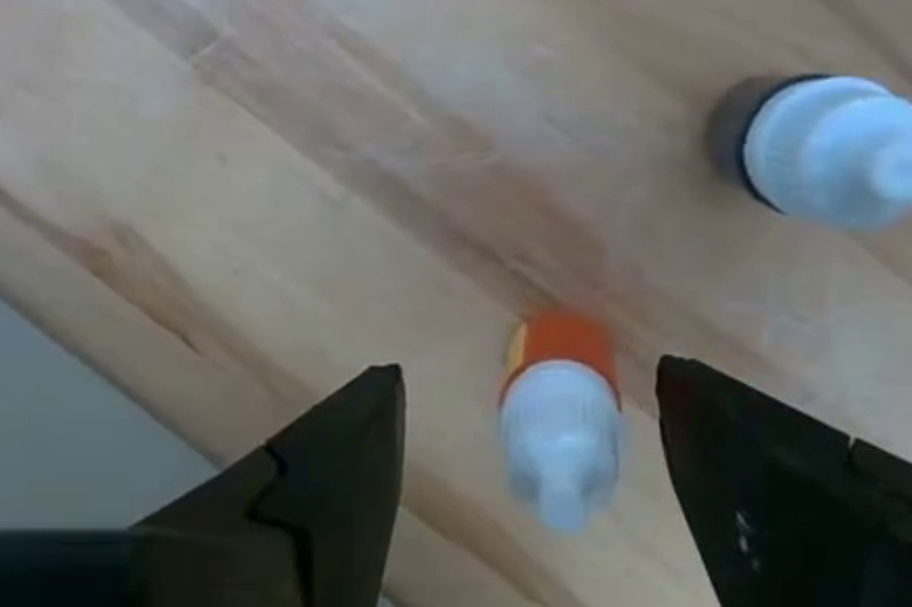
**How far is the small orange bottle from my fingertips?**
approximately 0.9 in

